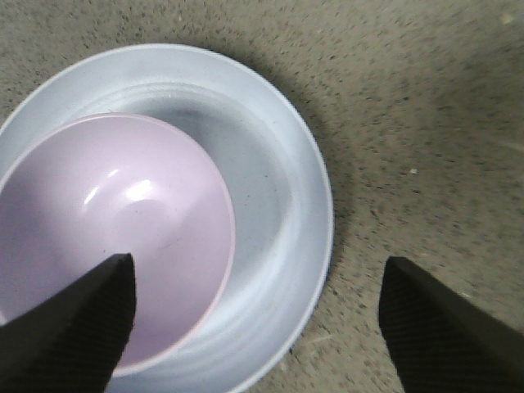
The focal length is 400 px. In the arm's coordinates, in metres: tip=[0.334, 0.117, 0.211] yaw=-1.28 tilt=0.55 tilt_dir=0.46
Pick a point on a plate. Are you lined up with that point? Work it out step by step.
Plate: pixel (263, 147)
Going straight down, the gripper lands at: (278, 269)
Error right in the picture ≈ -0.011 m
Error up in the picture ≈ 0.076 m
Picture right, in the arm's axes = (cos(yaw), sin(yaw)) = (cos(-1.28), sin(-1.28)) = (0.287, -0.958)
Picture up, in the arm's axes = (-sin(yaw), cos(yaw)) = (0.958, 0.287)
Move = error right × picture right + error up × picture up = -0.011 × (0.287, -0.958) + 0.076 × (0.958, 0.287) = (0.070, 0.032) m
Target = tip + move = (0.334, 0.117) + (0.070, 0.032) = (0.404, 0.149) m
Distance to move = √(0.070² + 0.032²) = 0.077 m
Lined up (within 0.02 m)? 0.077 ≥ 0.02, so no
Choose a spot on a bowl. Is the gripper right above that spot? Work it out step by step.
Bowl: pixel (113, 183)
Going straight down, the gripper lands at: (278, 269)
Error right in the picture ≈ -0.106 m
Error up in the picture ≈ 0.053 m
Picture right, in the arm's axes = (cos(yaw), sin(yaw)) = (cos(-1.28), sin(-1.28)) = (0.287, -0.958)
Picture up, in the arm's axes = (-sin(yaw), cos(yaw)) = (0.958, 0.287)
Move = error right × picture right + error up × picture up = -0.106 × (0.287, -0.958) + 0.053 × (0.958, 0.287) = (0.020, 0.117) m
Target = tip + move = (0.334, 0.117) + (0.020, 0.117) = (0.354, 0.234) m
Distance to move = √(0.020² + 0.117²) = 0.119 m
Lined up (within 0.02 m)? 0.119 ≥ 0.02, so no
